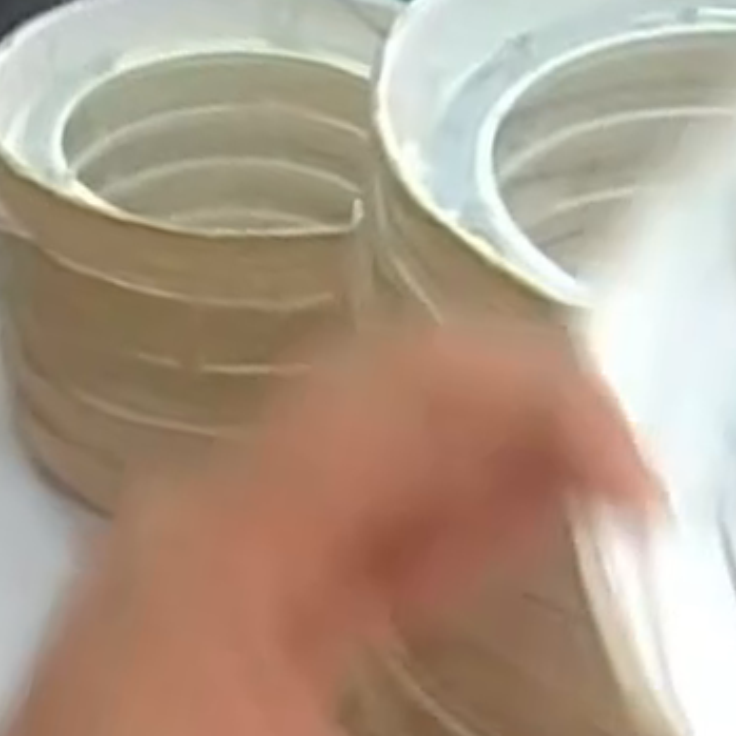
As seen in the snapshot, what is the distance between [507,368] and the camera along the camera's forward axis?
196mm

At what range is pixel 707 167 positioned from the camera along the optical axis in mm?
256

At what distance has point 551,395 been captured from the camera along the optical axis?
196 millimetres

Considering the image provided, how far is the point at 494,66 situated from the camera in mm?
453

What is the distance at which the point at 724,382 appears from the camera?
0.239 metres

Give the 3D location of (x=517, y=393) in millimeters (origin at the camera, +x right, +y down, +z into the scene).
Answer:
(18, 3, 196)

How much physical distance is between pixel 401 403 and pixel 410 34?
259 mm

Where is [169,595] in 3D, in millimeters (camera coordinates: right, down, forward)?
(-24, 28, 193)

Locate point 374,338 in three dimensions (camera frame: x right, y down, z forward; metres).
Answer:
(0.001, -0.004, 0.194)

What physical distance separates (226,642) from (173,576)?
1.0cm

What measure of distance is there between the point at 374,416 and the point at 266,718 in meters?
0.038

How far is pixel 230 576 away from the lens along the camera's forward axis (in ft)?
0.635

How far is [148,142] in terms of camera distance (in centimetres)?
70.3

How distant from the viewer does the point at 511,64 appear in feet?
1.494

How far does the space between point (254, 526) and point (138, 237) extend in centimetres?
41.1

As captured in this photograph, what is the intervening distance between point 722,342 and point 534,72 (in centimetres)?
22.5

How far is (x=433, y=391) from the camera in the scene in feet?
0.640
